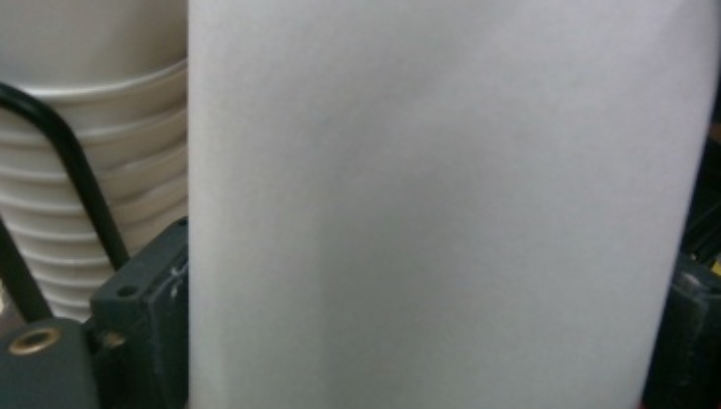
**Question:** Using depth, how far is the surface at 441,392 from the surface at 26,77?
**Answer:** Just about 12.4 cm.

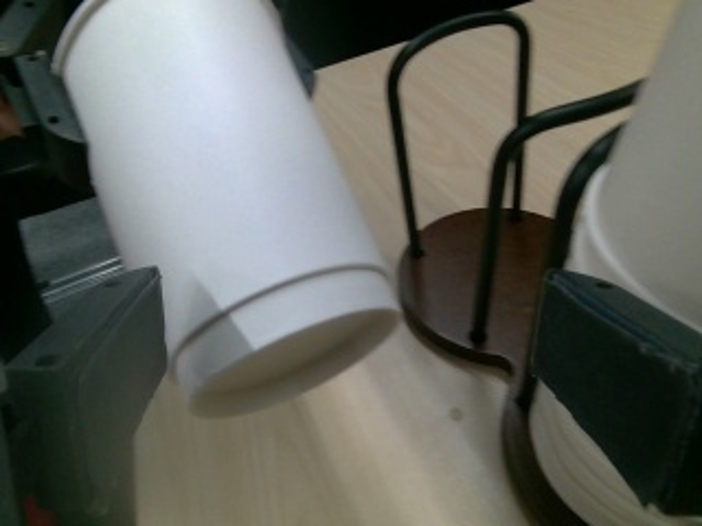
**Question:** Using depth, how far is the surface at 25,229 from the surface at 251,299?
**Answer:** Just about 175.9 cm.

